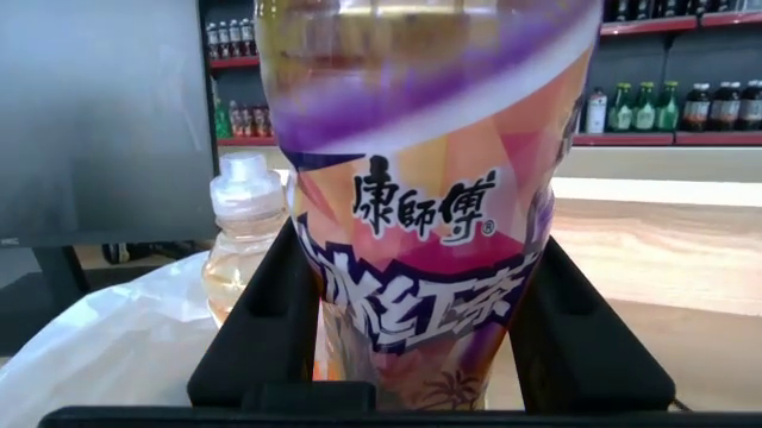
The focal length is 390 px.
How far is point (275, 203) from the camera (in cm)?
20.0
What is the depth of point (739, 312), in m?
0.402
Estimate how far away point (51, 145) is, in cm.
45.2
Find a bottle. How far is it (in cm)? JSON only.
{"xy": [668, 112], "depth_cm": 146.3}
